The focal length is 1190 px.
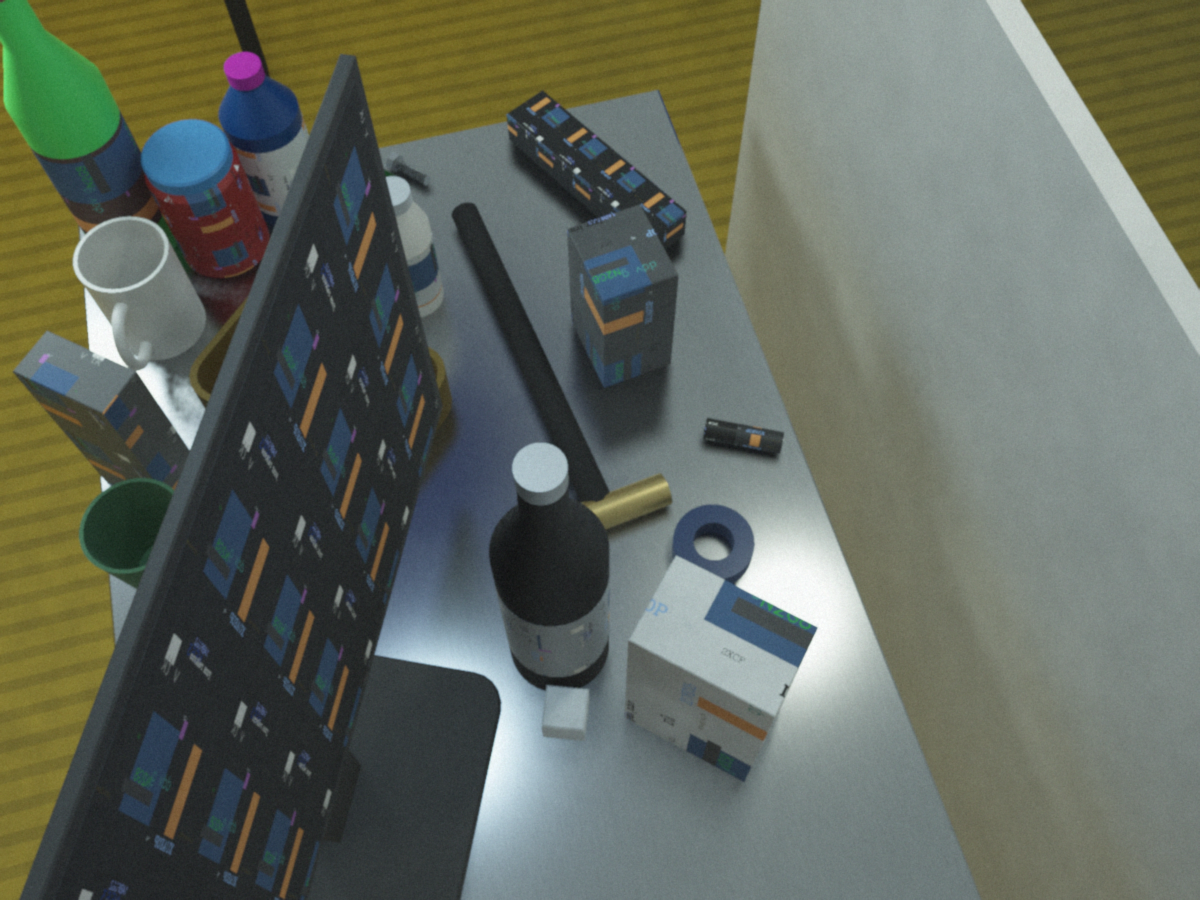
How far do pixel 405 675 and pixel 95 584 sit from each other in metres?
1.12

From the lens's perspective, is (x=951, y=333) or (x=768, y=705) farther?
(x=951, y=333)

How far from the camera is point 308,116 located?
2.25 m

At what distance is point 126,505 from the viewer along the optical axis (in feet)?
2.95

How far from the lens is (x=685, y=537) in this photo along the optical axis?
92.9 cm

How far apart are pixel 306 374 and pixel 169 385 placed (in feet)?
1.60

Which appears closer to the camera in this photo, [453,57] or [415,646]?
[415,646]

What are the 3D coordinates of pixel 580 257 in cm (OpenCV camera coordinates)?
(-1.5, -15.0, 92.3)

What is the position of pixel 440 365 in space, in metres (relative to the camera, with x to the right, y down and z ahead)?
(-0.130, -0.069, 0.970)

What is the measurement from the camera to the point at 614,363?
0.99m

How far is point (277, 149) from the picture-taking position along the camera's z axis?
1012mm

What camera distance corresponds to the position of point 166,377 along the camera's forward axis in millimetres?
1023

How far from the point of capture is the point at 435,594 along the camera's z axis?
929mm

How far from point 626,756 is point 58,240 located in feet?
5.59

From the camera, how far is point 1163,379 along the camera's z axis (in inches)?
25.40

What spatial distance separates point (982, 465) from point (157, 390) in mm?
682

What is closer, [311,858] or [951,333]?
[311,858]
